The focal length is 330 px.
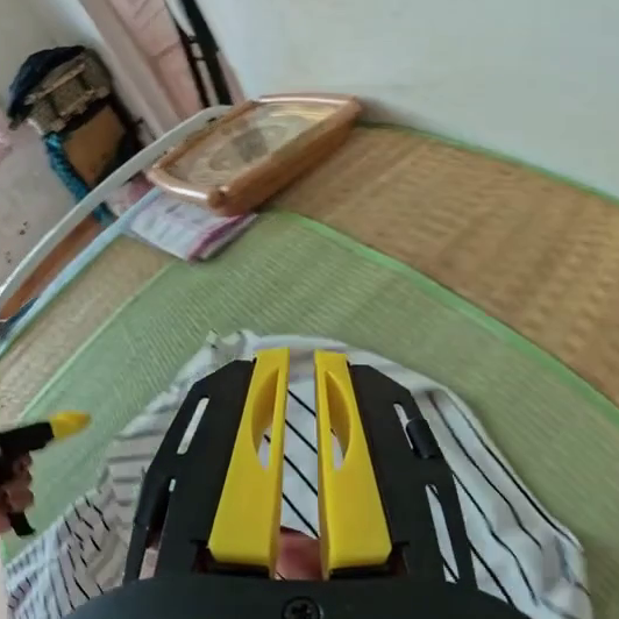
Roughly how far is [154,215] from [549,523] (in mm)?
844

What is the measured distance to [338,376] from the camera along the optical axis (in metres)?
0.102

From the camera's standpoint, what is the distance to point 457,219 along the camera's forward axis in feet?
1.327

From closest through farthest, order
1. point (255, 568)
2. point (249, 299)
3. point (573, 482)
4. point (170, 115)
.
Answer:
1. point (255, 568)
2. point (573, 482)
3. point (249, 299)
4. point (170, 115)

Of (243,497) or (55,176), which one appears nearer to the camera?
(243,497)

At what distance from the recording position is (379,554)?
0.052 m

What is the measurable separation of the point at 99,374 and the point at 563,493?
637mm

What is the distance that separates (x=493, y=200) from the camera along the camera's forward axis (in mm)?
404

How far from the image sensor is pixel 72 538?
29.3cm

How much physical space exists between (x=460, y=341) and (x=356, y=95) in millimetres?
528

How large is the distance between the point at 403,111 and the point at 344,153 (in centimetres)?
13.2

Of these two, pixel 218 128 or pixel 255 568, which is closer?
pixel 255 568

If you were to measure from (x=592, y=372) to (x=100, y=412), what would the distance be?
63.2 centimetres

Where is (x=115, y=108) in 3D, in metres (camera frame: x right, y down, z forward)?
(-1.162, -1.281, 1.631)

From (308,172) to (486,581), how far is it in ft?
2.061

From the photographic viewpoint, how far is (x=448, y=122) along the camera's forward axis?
473mm

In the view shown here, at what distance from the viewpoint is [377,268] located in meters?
0.401

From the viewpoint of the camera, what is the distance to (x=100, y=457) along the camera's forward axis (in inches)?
14.63

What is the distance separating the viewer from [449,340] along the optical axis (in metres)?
0.318

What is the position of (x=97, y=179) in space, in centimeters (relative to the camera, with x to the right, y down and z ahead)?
(-132.5, -86.9, 176.2)

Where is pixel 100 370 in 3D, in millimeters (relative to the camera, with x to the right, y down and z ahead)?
(-351, 91, 475)

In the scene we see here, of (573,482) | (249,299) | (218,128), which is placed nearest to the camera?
(573,482)

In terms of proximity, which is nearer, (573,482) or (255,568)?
(255,568)
